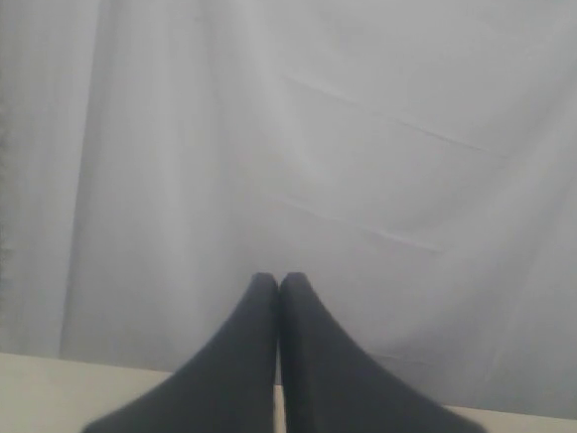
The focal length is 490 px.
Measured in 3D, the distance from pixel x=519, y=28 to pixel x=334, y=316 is 0.71m.
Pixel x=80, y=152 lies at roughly 0.93m from the camera.
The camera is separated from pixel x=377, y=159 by 1.02m.
